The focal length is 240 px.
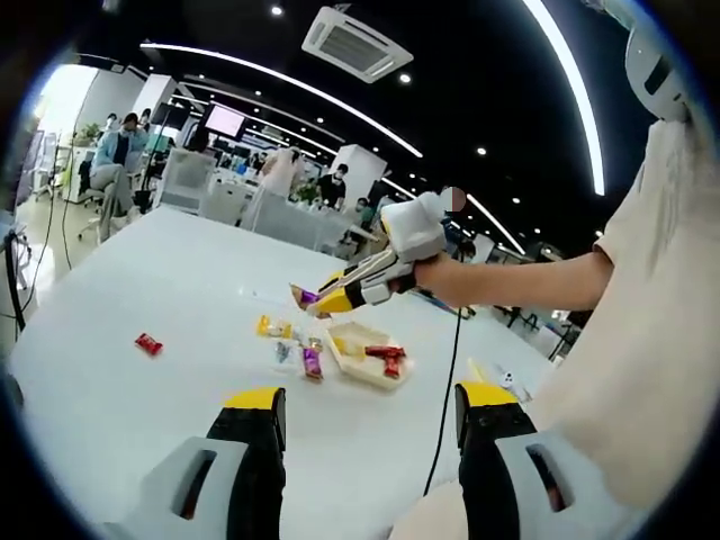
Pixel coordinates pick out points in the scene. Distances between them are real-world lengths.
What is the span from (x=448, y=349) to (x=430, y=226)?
644 millimetres

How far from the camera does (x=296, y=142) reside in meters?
5.42

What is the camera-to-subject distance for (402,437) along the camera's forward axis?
0.34 metres

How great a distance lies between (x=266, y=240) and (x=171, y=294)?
683 mm

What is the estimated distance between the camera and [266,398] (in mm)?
91

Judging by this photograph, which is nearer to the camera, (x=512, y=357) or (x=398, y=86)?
(x=512, y=357)

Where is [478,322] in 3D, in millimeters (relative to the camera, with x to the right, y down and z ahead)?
(731, 298, 1413)

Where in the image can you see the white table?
(135, 394)

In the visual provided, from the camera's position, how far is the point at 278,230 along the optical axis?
1.24 meters

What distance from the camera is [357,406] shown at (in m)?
0.37

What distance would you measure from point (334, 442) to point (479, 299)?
28.3 cm

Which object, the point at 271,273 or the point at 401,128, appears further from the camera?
the point at 401,128

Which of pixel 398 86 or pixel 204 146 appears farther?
pixel 398 86

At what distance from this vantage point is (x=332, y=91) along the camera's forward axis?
3031 millimetres

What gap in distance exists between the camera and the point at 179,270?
0.46 m

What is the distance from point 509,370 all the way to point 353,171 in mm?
5217

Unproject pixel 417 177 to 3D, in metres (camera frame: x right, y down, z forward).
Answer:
(1.272, -2.443, 5.431)

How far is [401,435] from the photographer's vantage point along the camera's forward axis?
338 millimetres
